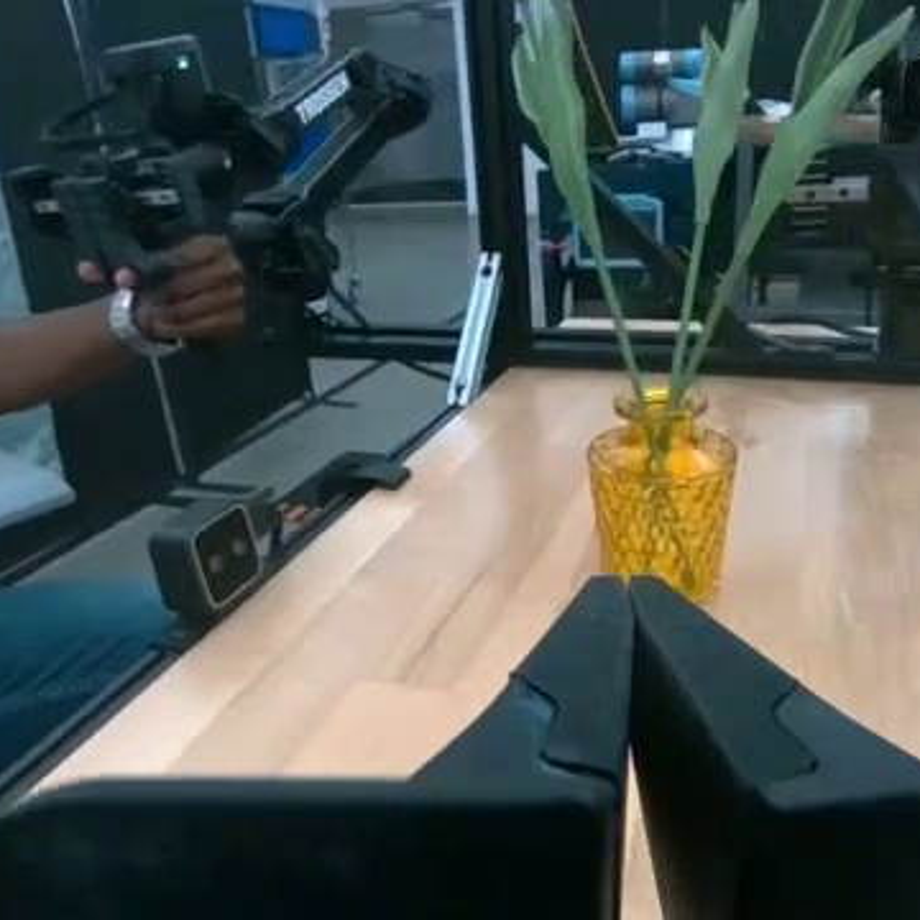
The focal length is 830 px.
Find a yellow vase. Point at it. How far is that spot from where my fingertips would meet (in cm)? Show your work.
Where the fingertips would meet: pixel (634, 604), depth ≈ 10.9 cm
Yellow vase: pixel (660, 461), depth ≈ 39.0 cm
Forward = object depth - fingertip depth = 39.0 - 10.9 = 28.1 cm
Right of the fingertips ≈ 4.0 cm
Down from the fingertips ≈ -2.0 cm
Total distance = √(forward² + right² + down²) = √(28.1² + 4.0² + (-2.0)²) = 28.5 cm
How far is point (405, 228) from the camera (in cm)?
511.9
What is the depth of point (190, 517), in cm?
40.6
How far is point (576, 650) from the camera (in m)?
0.080
